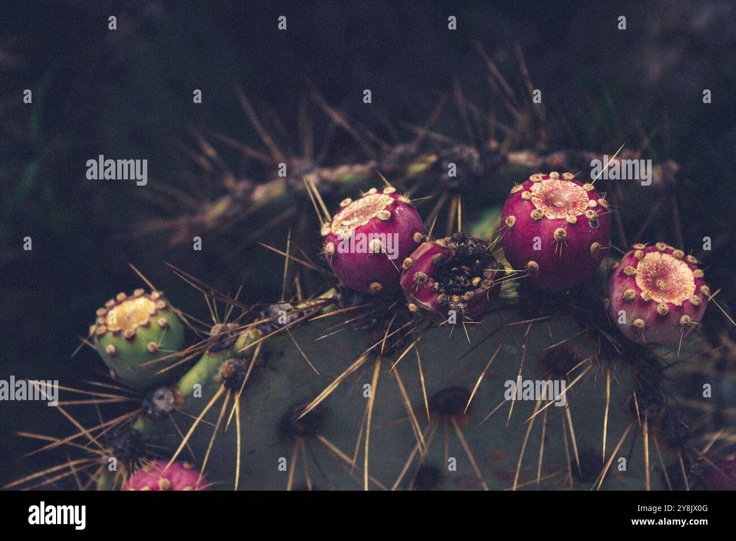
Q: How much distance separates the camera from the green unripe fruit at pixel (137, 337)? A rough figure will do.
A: 492 mm.
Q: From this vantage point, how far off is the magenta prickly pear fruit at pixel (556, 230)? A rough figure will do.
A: 434 mm.
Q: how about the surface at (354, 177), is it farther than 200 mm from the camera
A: Yes.
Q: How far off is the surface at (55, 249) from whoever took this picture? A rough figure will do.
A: 664 mm.
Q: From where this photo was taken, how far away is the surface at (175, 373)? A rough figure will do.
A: 512 mm.
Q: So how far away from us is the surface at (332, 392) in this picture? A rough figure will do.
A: 496 mm.
